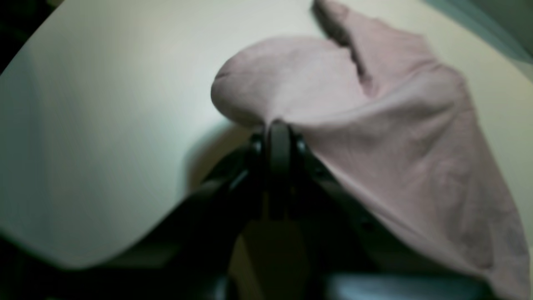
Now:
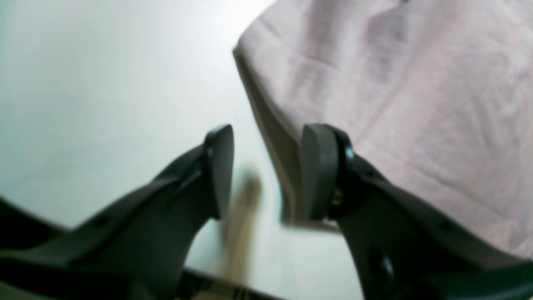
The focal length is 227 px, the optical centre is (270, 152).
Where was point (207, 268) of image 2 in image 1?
out of view
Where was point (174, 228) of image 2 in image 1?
on the gripper
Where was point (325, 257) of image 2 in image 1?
out of view
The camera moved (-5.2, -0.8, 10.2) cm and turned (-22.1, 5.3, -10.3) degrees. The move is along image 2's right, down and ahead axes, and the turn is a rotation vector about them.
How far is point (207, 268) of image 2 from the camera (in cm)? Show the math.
In image 1: out of view, so can't triangulate
Estimated depth: about 16.0 cm
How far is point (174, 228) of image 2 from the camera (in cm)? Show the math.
In image 1: it moves with the camera, so can't triangulate
Estimated depth: about 7.7 cm
